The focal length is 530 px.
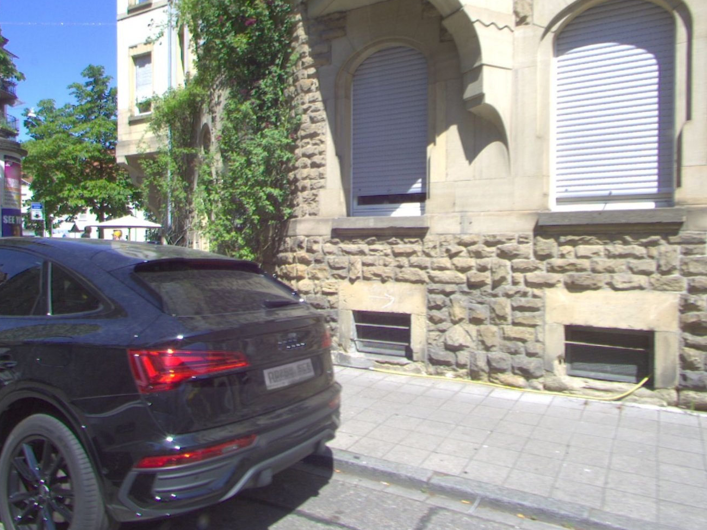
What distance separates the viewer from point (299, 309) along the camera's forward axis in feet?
10.9

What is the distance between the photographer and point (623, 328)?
516 cm

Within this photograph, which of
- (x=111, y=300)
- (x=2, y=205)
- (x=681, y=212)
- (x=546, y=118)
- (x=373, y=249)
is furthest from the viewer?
(x=2, y=205)

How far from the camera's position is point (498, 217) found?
572cm

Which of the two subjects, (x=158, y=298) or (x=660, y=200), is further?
(x=660, y=200)

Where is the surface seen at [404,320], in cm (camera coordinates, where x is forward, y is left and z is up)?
(646, -61, -64)

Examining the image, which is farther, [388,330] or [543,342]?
[388,330]

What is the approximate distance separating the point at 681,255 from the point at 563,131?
165 cm

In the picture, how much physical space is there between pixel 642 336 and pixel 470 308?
1.66 metres

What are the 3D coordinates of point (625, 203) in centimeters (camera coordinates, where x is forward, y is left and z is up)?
(541, -273, 59)

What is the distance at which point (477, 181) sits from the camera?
5.88m

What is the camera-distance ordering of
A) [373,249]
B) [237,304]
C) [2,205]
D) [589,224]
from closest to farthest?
[237,304]
[589,224]
[373,249]
[2,205]

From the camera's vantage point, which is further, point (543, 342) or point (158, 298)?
point (543, 342)

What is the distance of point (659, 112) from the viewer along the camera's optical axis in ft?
17.0

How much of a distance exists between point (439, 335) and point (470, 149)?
2.02 m

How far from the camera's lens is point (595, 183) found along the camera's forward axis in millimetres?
5519

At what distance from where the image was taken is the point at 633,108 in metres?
5.30

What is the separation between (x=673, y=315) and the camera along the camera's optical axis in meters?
4.95

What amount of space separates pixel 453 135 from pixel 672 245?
242 centimetres

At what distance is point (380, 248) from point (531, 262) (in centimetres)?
176

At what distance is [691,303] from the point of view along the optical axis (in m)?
4.86

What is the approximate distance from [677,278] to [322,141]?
4.18 metres

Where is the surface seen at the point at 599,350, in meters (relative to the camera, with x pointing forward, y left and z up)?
(5.42, -2.46, -0.82)
